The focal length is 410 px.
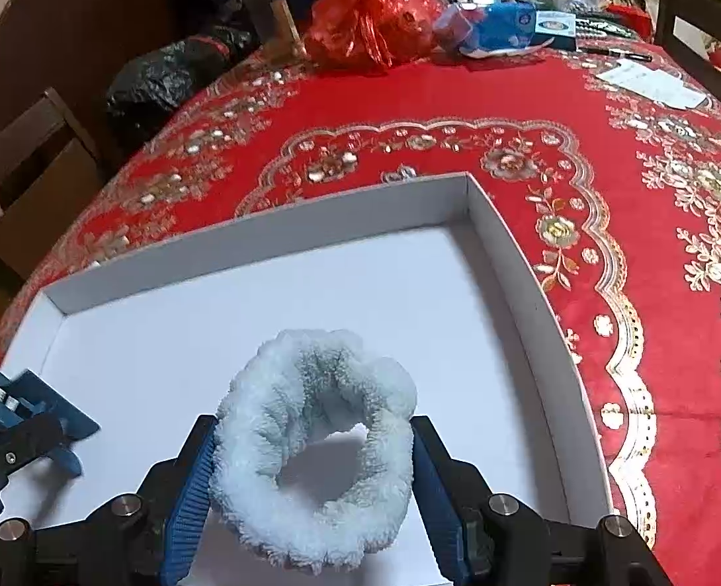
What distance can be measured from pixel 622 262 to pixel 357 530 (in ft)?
0.697

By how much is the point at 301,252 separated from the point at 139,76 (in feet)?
2.348

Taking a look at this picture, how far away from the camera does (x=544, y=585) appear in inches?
2.04

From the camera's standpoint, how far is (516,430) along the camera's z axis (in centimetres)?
15.9

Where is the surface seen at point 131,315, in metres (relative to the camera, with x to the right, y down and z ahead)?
(-0.162, 0.015, 0.259)

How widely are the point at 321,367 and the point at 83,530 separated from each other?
86 millimetres

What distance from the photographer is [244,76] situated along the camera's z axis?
0.652m

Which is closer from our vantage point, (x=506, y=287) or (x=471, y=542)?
(x=471, y=542)

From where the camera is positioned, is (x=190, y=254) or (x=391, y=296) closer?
(x=391, y=296)

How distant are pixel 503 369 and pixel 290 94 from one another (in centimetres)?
48.2

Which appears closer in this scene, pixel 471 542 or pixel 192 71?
pixel 471 542

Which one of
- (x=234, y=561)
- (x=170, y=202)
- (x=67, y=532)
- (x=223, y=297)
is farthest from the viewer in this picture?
(x=170, y=202)

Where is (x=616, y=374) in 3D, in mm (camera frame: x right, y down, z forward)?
(125, 36, 166)

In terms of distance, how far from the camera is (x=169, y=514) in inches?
2.67

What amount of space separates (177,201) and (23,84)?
82.7 cm

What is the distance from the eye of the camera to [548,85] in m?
0.399

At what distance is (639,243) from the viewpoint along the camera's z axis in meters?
0.216

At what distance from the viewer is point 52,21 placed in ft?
2.174

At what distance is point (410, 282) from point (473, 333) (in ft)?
0.162

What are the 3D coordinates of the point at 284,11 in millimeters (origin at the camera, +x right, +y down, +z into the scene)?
(-113, -495, 581)

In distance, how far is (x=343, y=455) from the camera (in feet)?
0.541

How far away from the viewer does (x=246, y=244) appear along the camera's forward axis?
0.851 ft

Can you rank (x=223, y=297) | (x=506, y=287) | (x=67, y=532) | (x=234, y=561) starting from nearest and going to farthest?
(x=67, y=532), (x=234, y=561), (x=506, y=287), (x=223, y=297)
